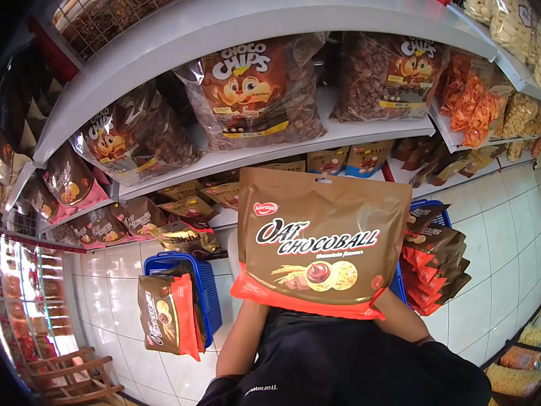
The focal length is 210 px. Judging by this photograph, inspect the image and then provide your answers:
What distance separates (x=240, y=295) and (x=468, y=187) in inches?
54.86

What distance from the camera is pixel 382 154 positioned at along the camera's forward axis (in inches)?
27.29

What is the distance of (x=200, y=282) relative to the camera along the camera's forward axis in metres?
0.71

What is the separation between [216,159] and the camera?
449 millimetres

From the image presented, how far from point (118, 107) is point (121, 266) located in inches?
100.40

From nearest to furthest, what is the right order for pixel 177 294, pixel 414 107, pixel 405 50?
1. pixel 405 50
2. pixel 414 107
3. pixel 177 294

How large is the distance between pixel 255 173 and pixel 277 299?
0.771 feet

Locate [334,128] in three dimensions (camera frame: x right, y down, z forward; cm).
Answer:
(14.2, -16.8, 43.4)

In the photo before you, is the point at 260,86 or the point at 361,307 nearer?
the point at 260,86

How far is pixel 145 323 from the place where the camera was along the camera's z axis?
22.23 inches

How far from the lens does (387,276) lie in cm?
30.0

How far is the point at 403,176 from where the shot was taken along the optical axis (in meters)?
0.81

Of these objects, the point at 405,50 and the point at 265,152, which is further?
the point at 265,152

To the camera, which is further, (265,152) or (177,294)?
(177,294)

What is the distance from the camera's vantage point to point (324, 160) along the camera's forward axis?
28.23 inches

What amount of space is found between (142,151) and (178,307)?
0.51 m

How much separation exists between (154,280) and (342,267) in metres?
0.65

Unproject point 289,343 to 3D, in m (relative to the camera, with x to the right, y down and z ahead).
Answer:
(0.033, 0.282, 0.349)

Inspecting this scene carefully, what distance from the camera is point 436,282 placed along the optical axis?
53.7 centimetres

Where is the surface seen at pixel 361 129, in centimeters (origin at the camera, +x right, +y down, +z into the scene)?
(20.5, -16.8, 42.1)

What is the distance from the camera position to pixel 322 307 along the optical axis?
0.32 metres

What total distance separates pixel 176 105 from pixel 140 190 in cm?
24.2

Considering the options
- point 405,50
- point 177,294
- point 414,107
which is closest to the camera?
point 405,50
